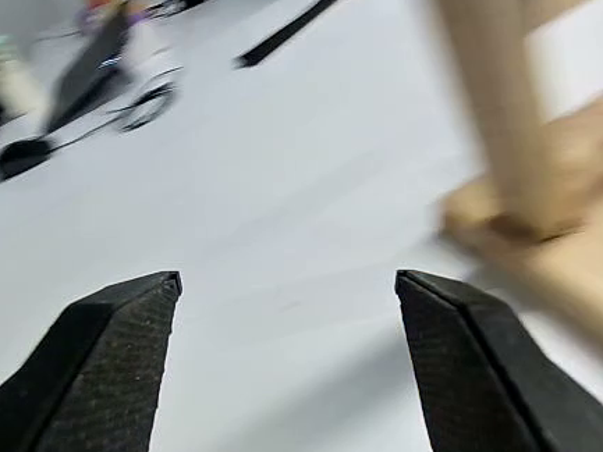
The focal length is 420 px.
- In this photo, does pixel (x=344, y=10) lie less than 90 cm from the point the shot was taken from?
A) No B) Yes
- B
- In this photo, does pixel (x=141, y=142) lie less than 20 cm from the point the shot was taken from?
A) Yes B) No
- B
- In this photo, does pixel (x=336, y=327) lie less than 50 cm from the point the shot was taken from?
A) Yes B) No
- A
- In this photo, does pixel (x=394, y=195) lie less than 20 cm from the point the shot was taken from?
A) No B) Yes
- A
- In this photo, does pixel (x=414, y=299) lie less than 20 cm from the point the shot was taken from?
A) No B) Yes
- B
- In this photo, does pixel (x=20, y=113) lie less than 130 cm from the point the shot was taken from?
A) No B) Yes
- B
